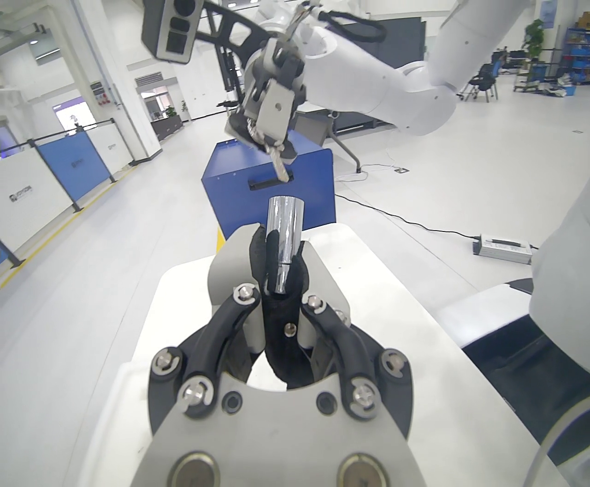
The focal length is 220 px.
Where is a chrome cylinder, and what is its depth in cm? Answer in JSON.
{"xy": [286, 210], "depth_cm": 11.8}
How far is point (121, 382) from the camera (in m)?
0.37
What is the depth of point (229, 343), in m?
0.07
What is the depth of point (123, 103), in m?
4.40
